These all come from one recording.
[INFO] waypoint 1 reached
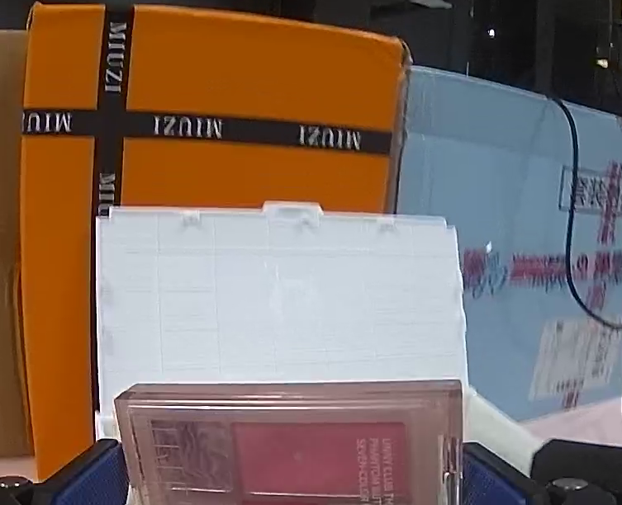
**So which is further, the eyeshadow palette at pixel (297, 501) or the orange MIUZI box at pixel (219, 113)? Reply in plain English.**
The more distant is the orange MIUZI box.

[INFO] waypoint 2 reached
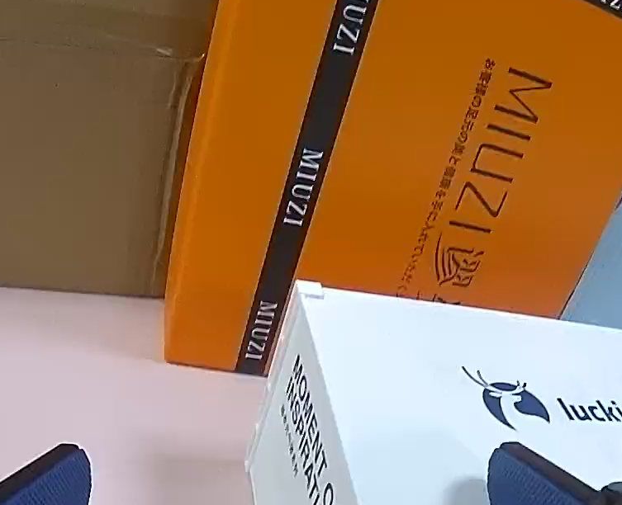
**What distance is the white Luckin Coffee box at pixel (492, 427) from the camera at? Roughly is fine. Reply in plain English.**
Depth: 171 mm.

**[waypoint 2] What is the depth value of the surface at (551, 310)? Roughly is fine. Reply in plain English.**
The camera is 319 mm from the surface at (551, 310).

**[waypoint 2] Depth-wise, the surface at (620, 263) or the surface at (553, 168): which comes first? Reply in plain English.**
Should be the surface at (553, 168).

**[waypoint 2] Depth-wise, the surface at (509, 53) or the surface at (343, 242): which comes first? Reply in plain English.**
The surface at (509, 53) is closer to the camera.

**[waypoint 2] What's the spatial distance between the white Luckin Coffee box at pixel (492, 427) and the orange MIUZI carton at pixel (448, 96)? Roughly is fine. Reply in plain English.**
I get 138 mm.

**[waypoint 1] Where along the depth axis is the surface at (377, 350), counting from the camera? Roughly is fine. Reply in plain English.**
I'd say 336 mm.

